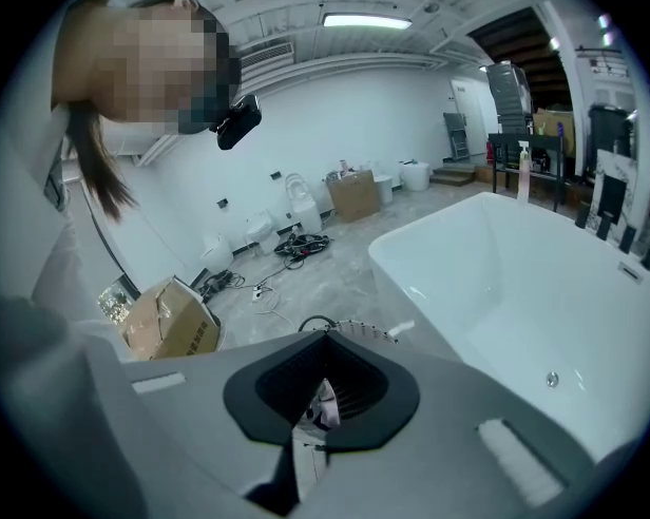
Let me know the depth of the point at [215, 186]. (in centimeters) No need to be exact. 239 centimeters.
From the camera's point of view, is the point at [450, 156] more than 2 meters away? Yes
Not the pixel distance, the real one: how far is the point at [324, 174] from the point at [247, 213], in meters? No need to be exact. roughly 1.58 meters
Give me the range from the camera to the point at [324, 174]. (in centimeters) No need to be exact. Its depth is about 263 centimeters.
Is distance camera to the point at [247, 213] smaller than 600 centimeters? Yes
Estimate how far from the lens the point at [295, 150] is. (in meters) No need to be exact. Looks like 2.36 meters.
